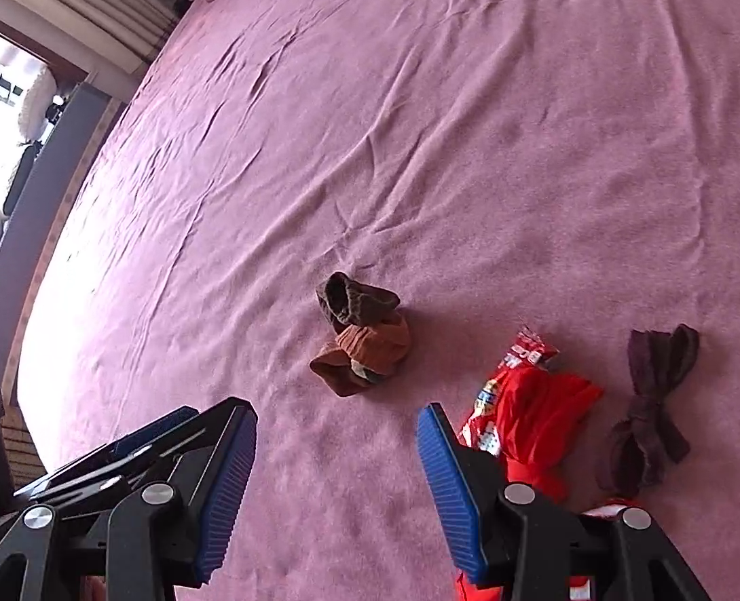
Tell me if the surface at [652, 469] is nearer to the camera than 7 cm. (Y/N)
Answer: N.
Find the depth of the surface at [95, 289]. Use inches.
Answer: 28.7 in.
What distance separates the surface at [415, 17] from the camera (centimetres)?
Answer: Maybe 46.9 cm.
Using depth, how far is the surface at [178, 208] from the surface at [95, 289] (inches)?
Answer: 11.9 in
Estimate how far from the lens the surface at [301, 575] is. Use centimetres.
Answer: It's about 29.6 cm away.
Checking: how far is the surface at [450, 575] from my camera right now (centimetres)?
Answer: That's 23.8 cm.
